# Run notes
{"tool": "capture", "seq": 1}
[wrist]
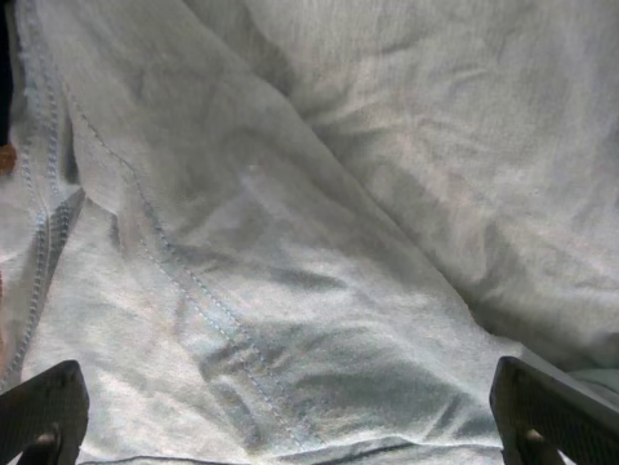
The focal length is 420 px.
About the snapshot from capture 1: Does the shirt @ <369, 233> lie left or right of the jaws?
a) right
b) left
a)
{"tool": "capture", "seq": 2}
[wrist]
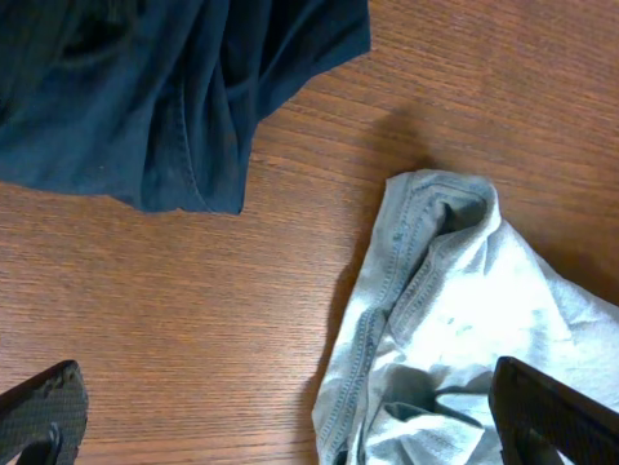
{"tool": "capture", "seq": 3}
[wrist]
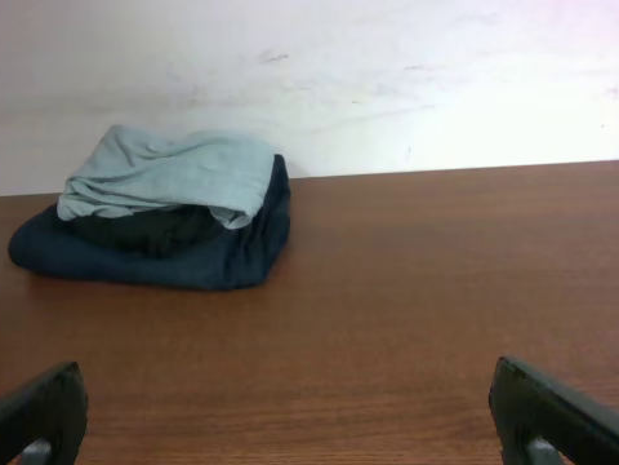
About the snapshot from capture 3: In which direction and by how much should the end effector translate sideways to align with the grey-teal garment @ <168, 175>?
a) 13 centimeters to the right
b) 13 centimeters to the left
b)
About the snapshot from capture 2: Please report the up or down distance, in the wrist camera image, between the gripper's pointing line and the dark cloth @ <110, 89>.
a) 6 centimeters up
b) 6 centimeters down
a)
